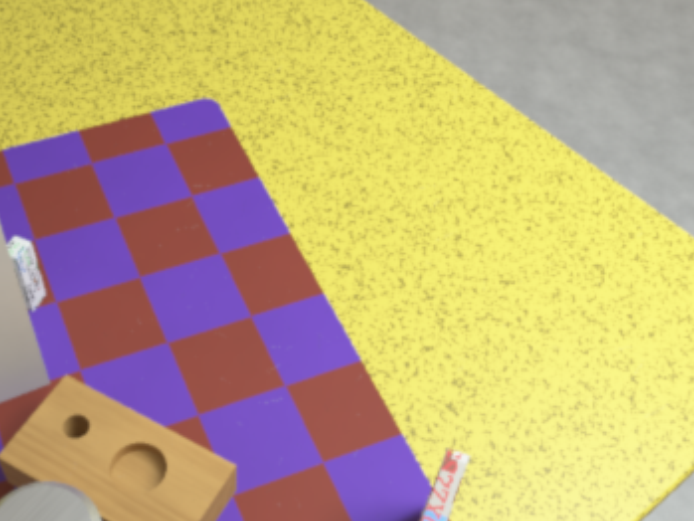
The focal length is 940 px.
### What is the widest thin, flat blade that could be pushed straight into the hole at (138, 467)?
About 33 millimeters

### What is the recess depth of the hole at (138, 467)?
About 10 millimeters

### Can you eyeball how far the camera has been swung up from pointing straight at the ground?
About 40 deg

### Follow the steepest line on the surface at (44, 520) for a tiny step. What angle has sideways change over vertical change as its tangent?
About 90 deg

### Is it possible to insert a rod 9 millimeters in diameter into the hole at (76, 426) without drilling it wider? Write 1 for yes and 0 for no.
1

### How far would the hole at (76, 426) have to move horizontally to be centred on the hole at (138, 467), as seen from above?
About 47 millimeters

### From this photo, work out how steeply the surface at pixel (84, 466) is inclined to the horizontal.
About 0 deg

